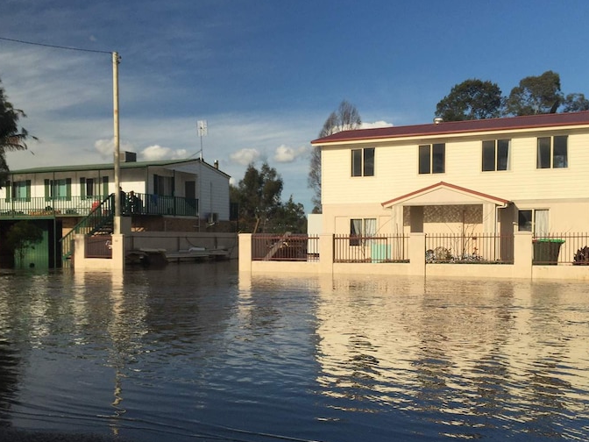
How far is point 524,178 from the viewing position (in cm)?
2681

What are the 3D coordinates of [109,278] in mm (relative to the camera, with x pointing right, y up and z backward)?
(-7251, -2246, -23437)

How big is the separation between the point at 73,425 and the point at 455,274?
1904 centimetres

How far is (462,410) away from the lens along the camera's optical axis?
6.18 metres

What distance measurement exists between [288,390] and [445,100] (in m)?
63.5

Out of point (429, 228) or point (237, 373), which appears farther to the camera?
point (429, 228)

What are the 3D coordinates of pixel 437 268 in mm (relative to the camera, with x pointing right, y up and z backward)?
(5476, -1829, -23152)

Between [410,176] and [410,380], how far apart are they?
22141 millimetres

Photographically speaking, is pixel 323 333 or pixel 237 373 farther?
pixel 323 333

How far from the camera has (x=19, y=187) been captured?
41.2 metres

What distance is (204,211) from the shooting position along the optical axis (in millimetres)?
42865

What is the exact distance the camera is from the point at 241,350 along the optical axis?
9184 millimetres

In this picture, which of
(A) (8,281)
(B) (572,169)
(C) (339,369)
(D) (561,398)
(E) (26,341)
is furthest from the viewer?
(B) (572,169)

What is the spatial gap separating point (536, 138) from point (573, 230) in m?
4.29

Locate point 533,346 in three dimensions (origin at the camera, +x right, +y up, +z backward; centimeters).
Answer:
(370, -195, -939)

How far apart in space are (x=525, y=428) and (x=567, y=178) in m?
22.9

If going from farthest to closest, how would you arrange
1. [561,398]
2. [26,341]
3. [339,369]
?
[26,341] → [339,369] → [561,398]

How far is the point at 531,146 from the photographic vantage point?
26834 millimetres

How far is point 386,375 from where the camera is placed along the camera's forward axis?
7581mm

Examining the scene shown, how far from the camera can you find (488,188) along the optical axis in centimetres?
2744

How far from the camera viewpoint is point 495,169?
27454 mm

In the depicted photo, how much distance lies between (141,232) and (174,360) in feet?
83.5

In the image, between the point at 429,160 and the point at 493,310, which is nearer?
the point at 493,310
